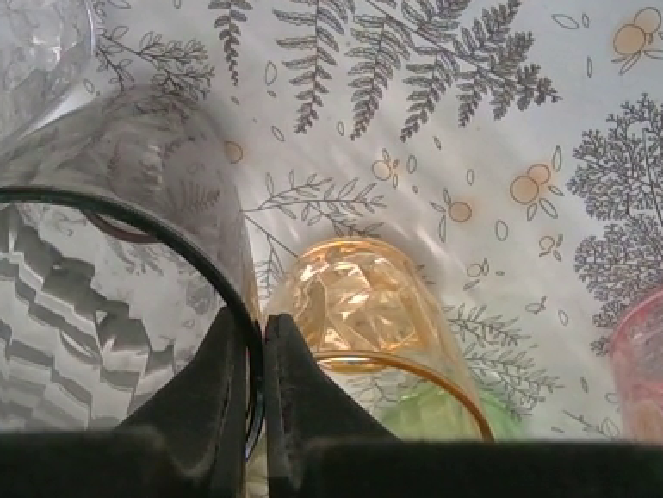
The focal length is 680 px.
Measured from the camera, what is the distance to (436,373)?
7.38 inches

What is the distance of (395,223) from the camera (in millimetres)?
263

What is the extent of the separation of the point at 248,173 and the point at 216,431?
0.599 feet

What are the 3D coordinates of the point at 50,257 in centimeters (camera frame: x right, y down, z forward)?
(-7.8, 0.2, 18.2)

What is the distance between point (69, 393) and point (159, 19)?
132 millimetres

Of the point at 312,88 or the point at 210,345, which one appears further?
the point at 312,88

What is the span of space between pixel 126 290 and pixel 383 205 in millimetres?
106

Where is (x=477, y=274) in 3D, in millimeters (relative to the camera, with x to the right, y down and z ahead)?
(57, 10, 273)

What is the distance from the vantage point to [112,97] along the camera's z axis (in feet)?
0.794

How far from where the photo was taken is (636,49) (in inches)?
9.07

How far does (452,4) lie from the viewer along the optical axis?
0.737 feet

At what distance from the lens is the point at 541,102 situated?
0.786 ft

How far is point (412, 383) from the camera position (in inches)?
11.79

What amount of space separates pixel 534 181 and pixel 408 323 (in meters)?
0.079

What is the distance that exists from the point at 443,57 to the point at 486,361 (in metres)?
0.130

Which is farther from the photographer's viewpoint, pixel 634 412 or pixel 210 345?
pixel 634 412

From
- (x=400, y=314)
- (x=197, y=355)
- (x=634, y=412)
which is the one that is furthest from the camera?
(x=634, y=412)

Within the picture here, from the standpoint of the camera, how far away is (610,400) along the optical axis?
0.985 feet

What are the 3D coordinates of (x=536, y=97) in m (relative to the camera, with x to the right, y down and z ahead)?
(0.070, -0.052, 0.239)

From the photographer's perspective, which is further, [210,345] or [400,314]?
[400,314]

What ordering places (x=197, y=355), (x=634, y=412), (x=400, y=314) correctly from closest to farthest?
(x=197, y=355) < (x=400, y=314) < (x=634, y=412)

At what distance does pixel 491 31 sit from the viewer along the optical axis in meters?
0.229

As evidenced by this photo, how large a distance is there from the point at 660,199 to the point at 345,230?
11.5 centimetres
